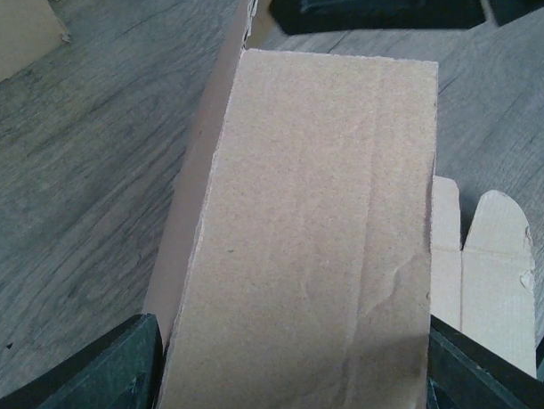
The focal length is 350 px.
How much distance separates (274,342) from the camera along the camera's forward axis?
3.18 inches

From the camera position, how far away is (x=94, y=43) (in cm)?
30.9

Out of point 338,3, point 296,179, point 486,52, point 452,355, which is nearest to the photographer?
point 452,355

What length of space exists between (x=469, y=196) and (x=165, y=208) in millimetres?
262

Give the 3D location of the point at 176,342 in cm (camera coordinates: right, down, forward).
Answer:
(-2.2, 3.2, 8.2)

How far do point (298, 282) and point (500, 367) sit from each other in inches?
1.70

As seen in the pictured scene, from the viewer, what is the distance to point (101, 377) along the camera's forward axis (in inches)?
2.73

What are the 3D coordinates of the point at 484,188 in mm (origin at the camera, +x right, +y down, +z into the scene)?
(192, -14, 308)

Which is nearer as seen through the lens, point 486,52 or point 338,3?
point 338,3

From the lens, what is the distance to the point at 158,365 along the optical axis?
9.1 centimetres

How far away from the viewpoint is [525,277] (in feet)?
0.931

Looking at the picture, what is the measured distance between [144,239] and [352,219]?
217mm

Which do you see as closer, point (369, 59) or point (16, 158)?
point (369, 59)

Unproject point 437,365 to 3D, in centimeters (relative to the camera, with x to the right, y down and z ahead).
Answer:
(3.8, 3.7, 7.8)

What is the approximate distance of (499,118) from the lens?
32.9cm

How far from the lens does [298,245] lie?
88 mm

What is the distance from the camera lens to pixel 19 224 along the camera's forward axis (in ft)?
0.865

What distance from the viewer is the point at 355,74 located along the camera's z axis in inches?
4.02

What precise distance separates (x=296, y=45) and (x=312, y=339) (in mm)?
307

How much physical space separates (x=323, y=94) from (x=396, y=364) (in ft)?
0.241

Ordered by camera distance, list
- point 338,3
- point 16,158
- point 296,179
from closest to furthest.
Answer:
point 296,179 < point 338,3 < point 16,158

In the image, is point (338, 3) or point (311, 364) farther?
point (338, 3)

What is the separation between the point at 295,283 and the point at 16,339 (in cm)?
25.4
